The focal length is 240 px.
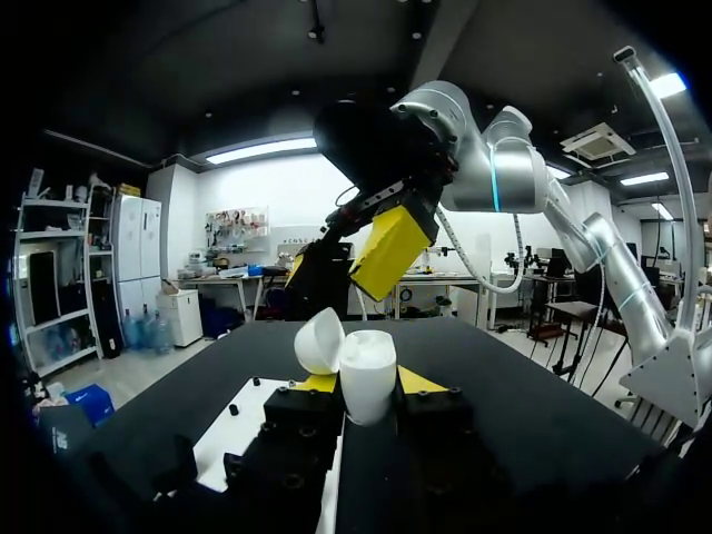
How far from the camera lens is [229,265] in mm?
3049

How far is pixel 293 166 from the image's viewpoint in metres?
3.027

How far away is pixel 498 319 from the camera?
3.200 metres

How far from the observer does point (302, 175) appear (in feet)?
9.977

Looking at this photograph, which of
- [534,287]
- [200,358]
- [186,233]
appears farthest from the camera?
[186,233]

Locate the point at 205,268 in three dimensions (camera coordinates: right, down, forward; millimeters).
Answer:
(-2322, -159, 2666)

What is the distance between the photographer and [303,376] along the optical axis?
363 millimetres

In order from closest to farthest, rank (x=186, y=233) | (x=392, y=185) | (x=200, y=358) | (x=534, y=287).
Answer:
(x=392, y=185) < (x=200, y=358) < (x=534, y=287) < (x=186, y=233)

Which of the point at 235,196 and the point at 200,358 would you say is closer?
the point at 200,358

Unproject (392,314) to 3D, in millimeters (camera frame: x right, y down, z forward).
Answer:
(244, 422, 2878)

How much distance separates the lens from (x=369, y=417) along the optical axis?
104mm

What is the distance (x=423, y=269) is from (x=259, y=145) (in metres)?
2.629

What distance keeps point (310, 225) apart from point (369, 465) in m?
3.168

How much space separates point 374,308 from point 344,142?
322.7 cm

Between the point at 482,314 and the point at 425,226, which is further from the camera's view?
the point at 482,314

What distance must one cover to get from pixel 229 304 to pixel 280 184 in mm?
1883

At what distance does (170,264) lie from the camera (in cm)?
245.7

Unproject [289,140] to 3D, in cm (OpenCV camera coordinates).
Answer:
(-103.2, -174.3, 243.4)

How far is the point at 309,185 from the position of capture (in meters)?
3.055

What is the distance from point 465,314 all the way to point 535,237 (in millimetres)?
1944

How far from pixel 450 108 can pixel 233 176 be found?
3862 mm

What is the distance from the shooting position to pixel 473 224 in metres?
3.172
